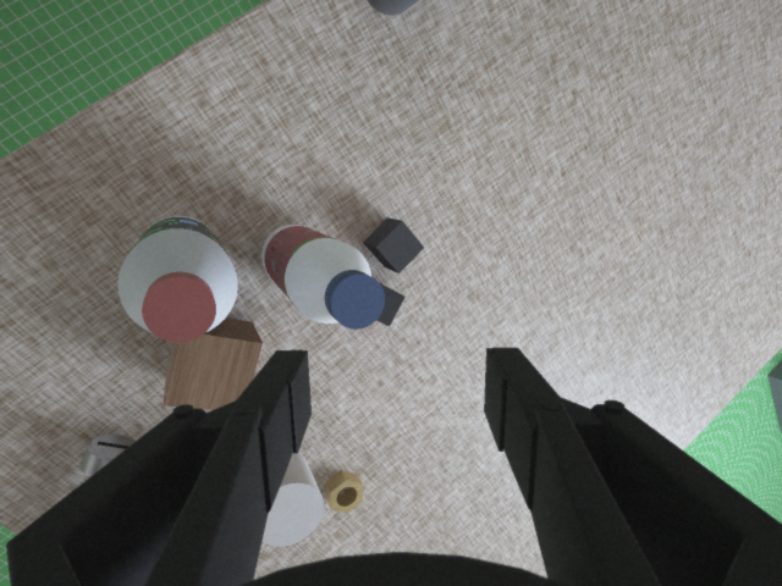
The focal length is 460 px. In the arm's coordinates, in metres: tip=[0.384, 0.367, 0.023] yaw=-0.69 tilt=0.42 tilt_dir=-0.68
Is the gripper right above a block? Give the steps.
Block: pixel (394, 244)
Where the gripper would land: (312, 300)
Gap right in the image ≈ 0.095 m
Gap up in the image ≈ 0.012 m
Image right, in the arm's axes = (cos(yaw), sin(yaw)) = (cos(-0.69), sin(-0.69)) = (0.771, -0.637)
Image up, in the arm's axes = (-sin(yaw), cos(yaw)) = (0.637, 0.771)
Move = gap right × image right + gap up × image up = 0.095 × (0.771, -0.637) + 0.012 × (0.637, 0.771) = (0.081, -0.051) m
Goal = tip + move = (0.384, 0.367) + (0.081, -0.051) = (0.465, 0.316) m
Length of the move = √(0.081² + (-0.051)²) = 0.096 m
Lined up (within 0.02 m)? 0.096 ≥ 0.02, so no
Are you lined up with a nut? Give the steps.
Nut: pixel (346, 498)
Where the gripper would land: (312, 300)
Gap right in the image ≈ 0.051 m
Gap up in the image ≈ -0.238 m
Image right, in the arm's axes = (cos(yaw), sin(yaw)) = (cos(-0.69), sin(-0.69)) = (0.771, -0.637)
Image up, in the arm's axes = (-sin(yaw), cos(yaw)) = (0.637, 0.771)
Move = gap right × image right + gap up × image up = 0.051 × (0.771, -0.637) + (-0.238) × (0.637, 0.771) = (-0.112, -0.216) m
Goal = tip + move = (0.384, 0.367) + (-0.112, -0.216) = (0.272, 0.151) m
Length of the move = √((-0.112)² + (-0.216)²) = 0.243 m
Lined up (within 0.02 m)? 0.243 ≥ 0.02, so no
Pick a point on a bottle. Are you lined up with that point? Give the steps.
Bottle: pixel (323, 277)
Where the gripper would land: (312, 300)
Gap right in the image ≈ 0.005 m
Gap up in the image ≈ 0.014 m
Image right, in the arm's axes = (cos(yaw), sin(yaw)) = (cos(-0.69), sin(-0.69)) = (0.771, -0.637)
Image up, in the arm's axes = (-sin(yaw), cos(yaw)) = (0.637, 0.771)
Move = gap right × image right + gap up × image up = 0.005 × (0.771, -0.637) + 0.014 × (0.637, 0.771) = (0.013, 0.008) m
Goal = tip + move = (0.384, 0.367) + (0.013, 0.008) = (0.397, 0.375) m
Length of the move = √(0.013² + 0.008²) = 0.015 m
Lined up (within 0.02 m)? 0.015 < 0.02, so yes
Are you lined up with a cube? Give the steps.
Cube: pixel (213, 366)
Where the gripper would land: (312, 300)
Gap right in the image ≈ -0.055 m
Gap up in the image ≈ -0.060 m
Image right, in the arm's axes = (cos(yaw), sin(yaw)) = (cos(-0.69), sin(-0.69)) = (0.771, -0.637)
Image up, in the arm's axes = (-sin(yaw), cos(yaw)) = (0.637, 0.771)
Move = gap right × image right + gap up × image up = -0.055 × (0.771, -0.637) + (-0.060) × (0.637, 0.771) = (-0.081, -0.011) m
Goal = tip + move = (0.384, 0.367) + (-0.081, -0.011) = (0.303, 0.356) m
Length of the move = √((-0.081)² + (-0.011)²) = 0.082 m
Lined up (within 0.02 m)? 0.082 ≥ 0.02, so no
